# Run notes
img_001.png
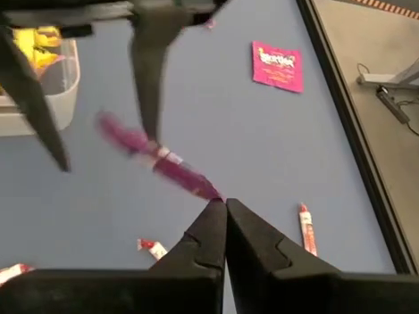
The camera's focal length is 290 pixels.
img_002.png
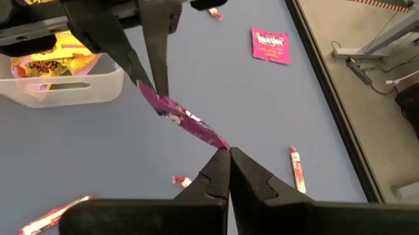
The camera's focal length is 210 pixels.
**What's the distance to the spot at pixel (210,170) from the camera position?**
3 inches

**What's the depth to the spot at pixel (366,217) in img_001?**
16 inches

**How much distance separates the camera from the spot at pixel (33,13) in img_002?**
5 inches

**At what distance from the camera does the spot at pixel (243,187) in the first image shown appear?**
14 inches

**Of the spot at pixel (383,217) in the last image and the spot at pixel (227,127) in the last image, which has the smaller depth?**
The spot at pixel (383,217) in the last image

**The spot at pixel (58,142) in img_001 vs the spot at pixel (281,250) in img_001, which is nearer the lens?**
The spot at pixel (281,250) in img_001

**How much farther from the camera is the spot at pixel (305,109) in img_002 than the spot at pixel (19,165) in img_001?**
6 inches

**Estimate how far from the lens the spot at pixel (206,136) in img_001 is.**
14 inches

